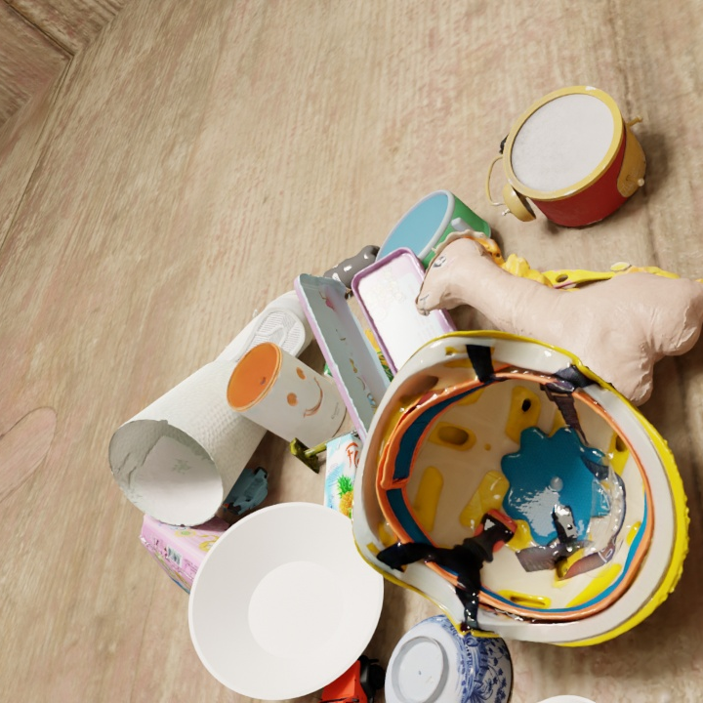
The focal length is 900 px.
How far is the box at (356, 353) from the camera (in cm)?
82.8
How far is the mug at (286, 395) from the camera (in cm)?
97.0
